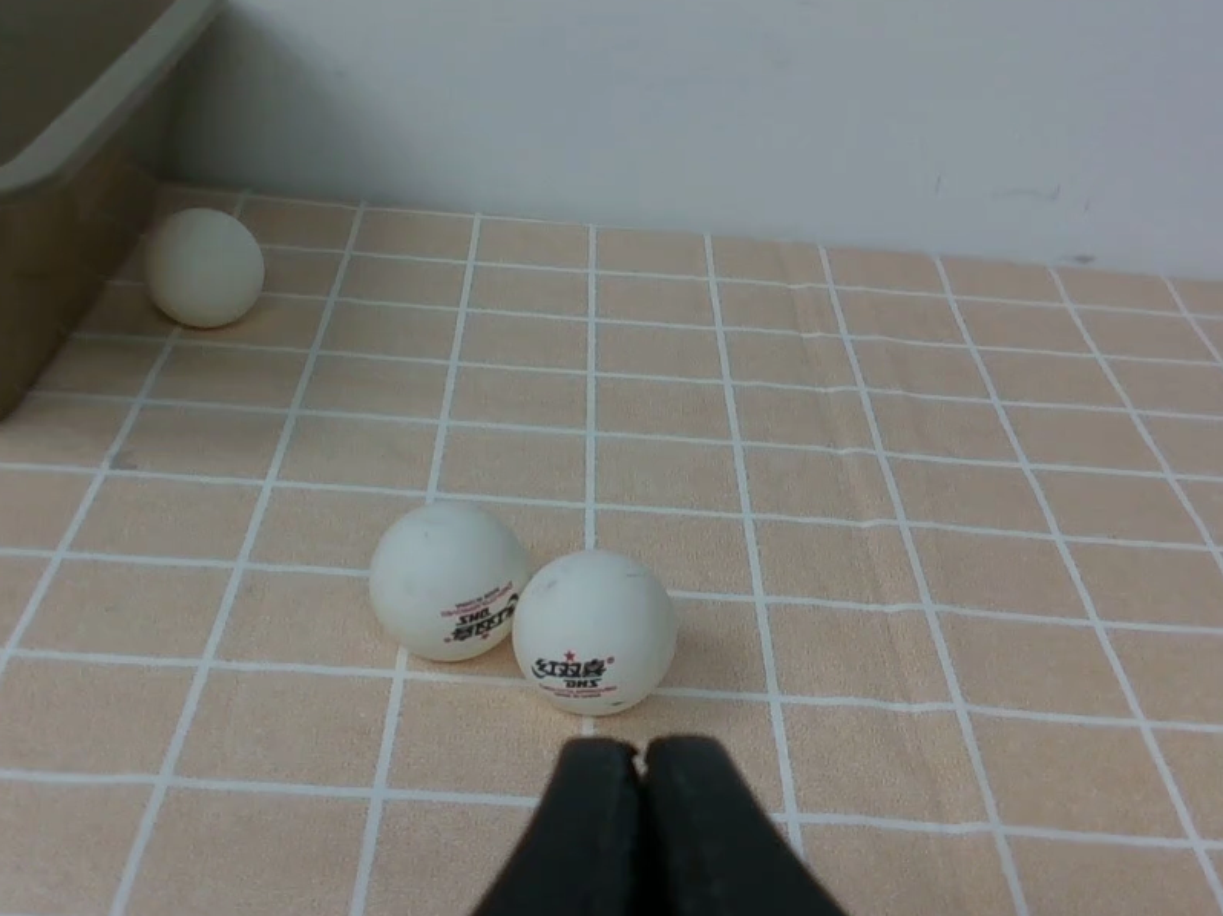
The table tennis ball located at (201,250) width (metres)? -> ~0.038 metres
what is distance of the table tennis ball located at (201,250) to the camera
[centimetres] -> ~46.3 centimetres
